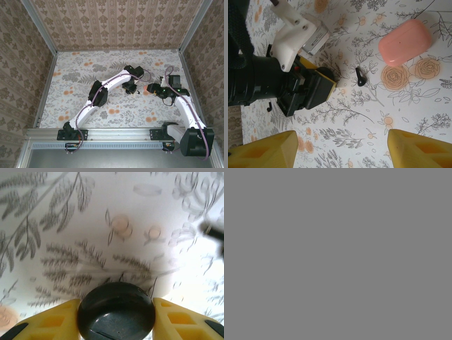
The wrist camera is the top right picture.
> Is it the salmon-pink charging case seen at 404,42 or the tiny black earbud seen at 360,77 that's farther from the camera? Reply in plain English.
the tiny black earbud
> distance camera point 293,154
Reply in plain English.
Approximately 8.7 cm.
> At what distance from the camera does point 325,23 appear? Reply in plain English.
Roughly 27.9 cm from the viewpoint.
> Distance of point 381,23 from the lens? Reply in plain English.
I'd estimate 20.4 cm.
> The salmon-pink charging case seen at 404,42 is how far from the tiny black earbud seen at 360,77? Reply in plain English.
approx 8.1 cm
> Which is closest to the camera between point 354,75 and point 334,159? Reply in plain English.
Point 354,75, it seems.
